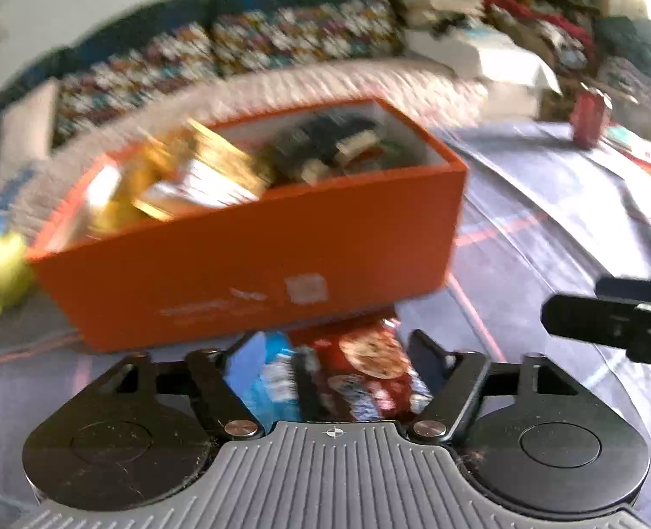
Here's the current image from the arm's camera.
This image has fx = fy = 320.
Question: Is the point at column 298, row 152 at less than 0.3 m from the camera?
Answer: Yes.

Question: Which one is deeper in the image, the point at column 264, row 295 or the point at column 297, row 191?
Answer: point at column 264, row 295

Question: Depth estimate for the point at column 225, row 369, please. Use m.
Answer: 0.100

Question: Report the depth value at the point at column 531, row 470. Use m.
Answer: 0.041

